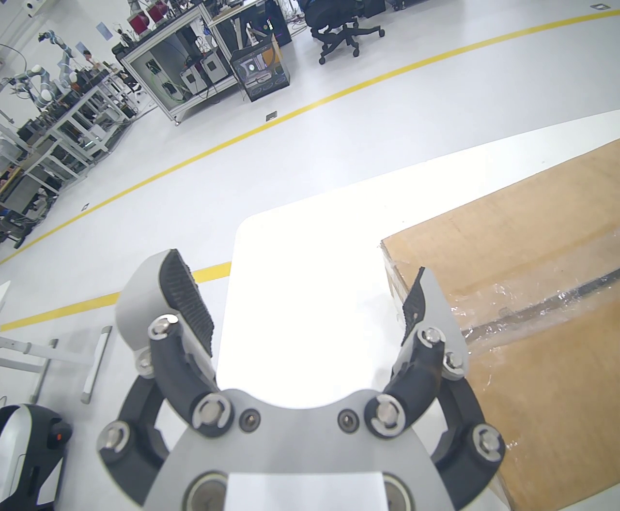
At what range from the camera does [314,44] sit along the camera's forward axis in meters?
2.66

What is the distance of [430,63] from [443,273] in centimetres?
228.3

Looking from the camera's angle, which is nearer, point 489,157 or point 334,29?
point 489,157

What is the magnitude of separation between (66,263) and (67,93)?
2.96m

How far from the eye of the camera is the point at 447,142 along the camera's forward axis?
1.26m

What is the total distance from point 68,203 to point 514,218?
4733 mm

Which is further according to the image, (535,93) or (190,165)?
(190,165)

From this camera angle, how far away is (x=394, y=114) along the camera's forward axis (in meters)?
1.53

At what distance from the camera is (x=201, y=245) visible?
1.59 m

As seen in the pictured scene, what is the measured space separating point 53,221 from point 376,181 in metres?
4.51

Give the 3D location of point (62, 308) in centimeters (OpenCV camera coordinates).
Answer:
(-208.6, 44.3, 187.6)

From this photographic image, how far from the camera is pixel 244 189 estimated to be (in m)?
1.72

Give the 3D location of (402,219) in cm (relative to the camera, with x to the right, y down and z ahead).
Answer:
(19.6, -7.5, 44.8)

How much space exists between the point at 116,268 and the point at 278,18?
353.8 centimetres

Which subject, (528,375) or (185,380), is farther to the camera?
(528,375)

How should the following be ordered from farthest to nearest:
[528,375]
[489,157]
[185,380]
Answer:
[489,157], [528,375], [185,380]

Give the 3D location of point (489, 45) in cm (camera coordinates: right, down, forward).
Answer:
(141.9, -161.3, 155.3)

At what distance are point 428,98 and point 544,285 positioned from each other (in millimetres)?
1836

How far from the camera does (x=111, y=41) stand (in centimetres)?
374.9

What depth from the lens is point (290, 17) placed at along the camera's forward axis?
11.067 feet

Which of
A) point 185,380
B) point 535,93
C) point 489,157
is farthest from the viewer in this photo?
point 535,93

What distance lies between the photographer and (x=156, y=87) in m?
2.63

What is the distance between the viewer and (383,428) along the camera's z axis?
5.7 centimetres
